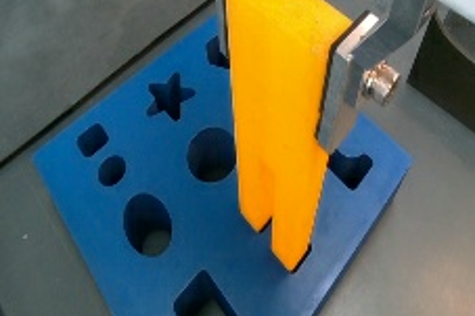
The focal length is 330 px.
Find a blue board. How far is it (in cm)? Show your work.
Pixel: (153, 162)
Endpoints: (63, 132), (323, 300)
Apparent size = sqrt((323 - 63)^2 + (300 - 132)^2) = 310 px
True size: about 24.0 cm
Depth = focal length * true size / apparent size = 330 * 24.0 / 310 = 25.5 cm
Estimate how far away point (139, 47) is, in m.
0.387
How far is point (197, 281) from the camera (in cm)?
23.5
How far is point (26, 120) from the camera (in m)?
0.329
